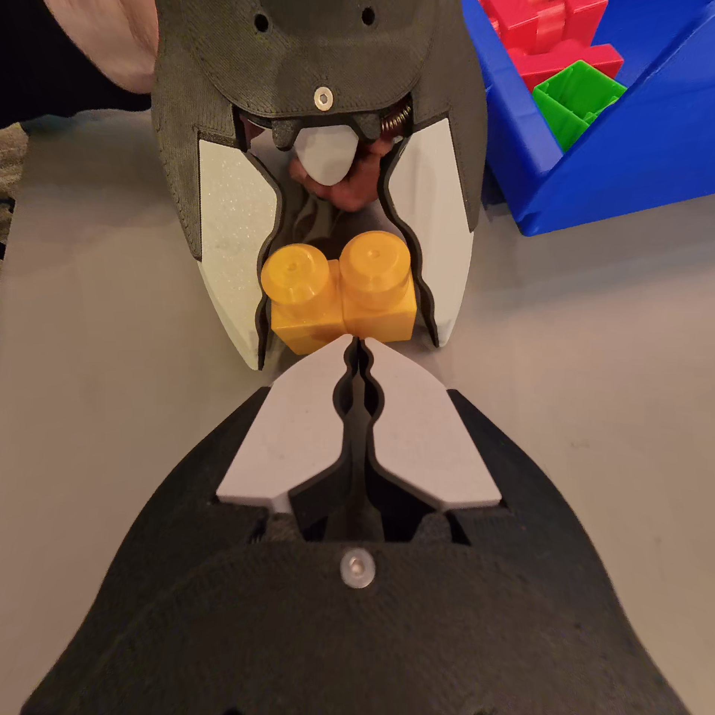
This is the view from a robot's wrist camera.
Give the depth of the blue bin at column 619, row 174 relative to the camera. Give it in mm.

132 mm

depth of pixel column 140, row 3 relative to pixel column 234, row 66, how much more
Give it in mm.

34 mm

So how far away from us is pixel column 559, row 601 in this picture? Give it in mm.

50 mm

